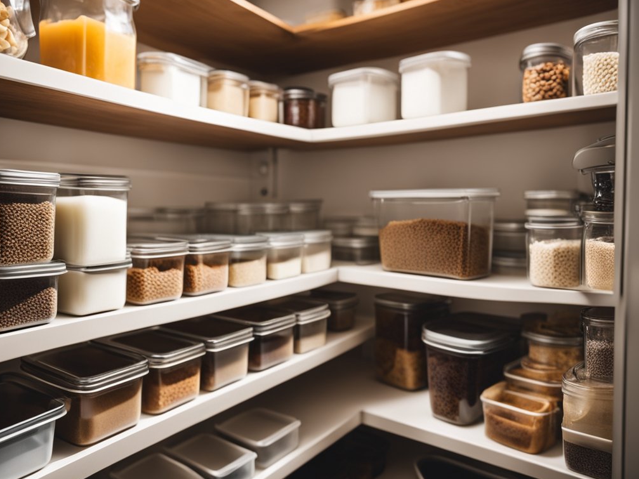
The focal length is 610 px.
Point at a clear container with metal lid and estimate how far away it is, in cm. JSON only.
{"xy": [91, 389], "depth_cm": 87.4}
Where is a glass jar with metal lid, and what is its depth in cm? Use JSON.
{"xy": [597, 57], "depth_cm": 99.6}
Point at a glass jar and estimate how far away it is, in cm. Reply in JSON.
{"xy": [599, 249], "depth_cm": 98.2}
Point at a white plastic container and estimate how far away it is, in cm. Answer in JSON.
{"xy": [434, 84], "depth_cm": 117.8}
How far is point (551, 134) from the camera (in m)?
1.29
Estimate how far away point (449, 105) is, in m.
1.19
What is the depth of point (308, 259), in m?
1.29
